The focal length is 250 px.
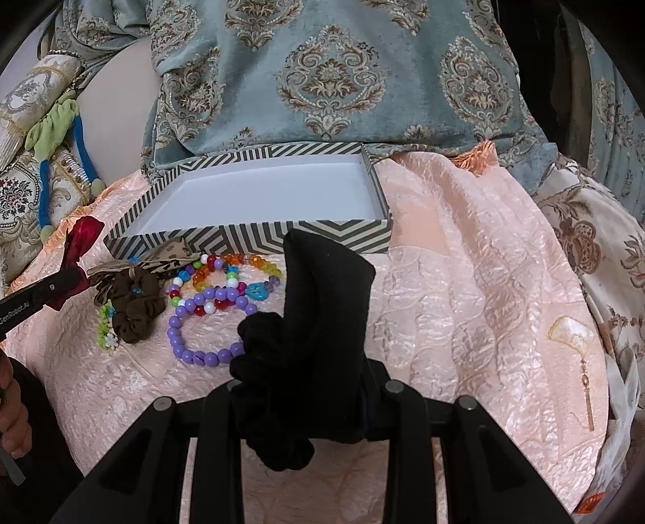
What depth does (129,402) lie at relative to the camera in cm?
11.8

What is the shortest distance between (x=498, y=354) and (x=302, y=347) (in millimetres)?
118

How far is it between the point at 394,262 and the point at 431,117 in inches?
13.36

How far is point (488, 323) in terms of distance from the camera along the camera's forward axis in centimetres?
13.3

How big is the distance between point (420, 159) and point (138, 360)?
43.2cm

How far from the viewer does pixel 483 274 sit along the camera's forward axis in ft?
0.570

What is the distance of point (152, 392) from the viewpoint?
0.125m

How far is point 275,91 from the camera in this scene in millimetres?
383

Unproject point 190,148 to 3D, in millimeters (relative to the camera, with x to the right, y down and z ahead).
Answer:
(-268, -280, 447)

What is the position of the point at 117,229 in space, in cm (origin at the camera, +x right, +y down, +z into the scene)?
(-25.8, -6.1, 24.9)

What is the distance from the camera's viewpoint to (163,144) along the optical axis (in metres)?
0.441

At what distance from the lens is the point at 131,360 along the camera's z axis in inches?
5.69

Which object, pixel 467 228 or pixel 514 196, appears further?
pixel 514 196

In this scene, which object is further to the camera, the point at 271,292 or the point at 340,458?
the point at 271,292

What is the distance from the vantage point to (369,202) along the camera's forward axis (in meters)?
0.277

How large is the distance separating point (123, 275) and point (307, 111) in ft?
1.327

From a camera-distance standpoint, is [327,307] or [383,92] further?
[383,92]

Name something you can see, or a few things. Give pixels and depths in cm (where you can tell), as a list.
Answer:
- pink cloth [464, 306]: 15.7 cm
- black scrunchie [306, 335]: 8.5 cm
- red bow [83, 238]
- brown scrunchie [135, 306]: 15.7 cm
- striped box [250, 238]: 21.1 cm
